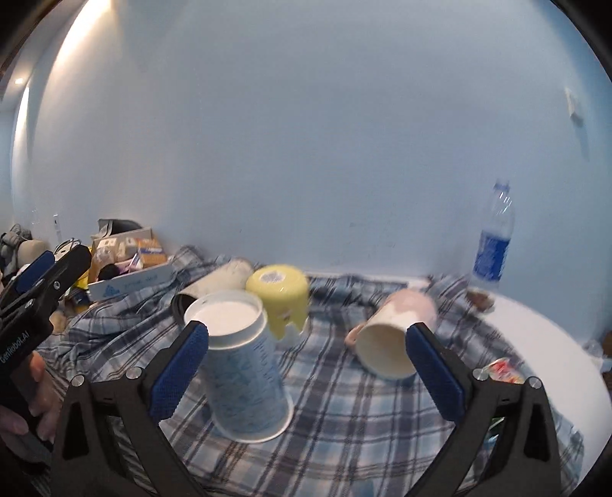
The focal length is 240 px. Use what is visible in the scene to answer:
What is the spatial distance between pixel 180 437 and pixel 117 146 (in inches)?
29.33

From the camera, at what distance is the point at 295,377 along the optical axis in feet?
0.839

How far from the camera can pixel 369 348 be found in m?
0.252

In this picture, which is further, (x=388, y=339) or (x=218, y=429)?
(x=388, y=339)

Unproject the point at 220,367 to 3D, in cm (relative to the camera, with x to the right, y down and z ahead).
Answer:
(-5.7, 7.6, 14.0)

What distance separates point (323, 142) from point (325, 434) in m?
0.460

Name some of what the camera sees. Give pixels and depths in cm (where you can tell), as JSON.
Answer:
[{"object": "pink mug", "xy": [398, 329], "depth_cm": 21.9}, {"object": "printed paper coffee cup", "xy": [245, 367]}]

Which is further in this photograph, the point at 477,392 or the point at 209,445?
the point at 209,445

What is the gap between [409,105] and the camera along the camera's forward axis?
35.4 centimetres

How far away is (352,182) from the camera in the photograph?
43.7cm

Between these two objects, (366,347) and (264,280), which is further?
(264,280)

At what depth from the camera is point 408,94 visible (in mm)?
345

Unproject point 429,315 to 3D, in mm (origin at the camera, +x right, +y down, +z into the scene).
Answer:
(148, 71, 244)

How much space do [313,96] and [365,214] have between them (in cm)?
26.1

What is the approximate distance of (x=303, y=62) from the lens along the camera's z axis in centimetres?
35.4

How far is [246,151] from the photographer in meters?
0.446

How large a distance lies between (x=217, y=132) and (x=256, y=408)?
50.6 cm

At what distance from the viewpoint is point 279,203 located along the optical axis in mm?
477
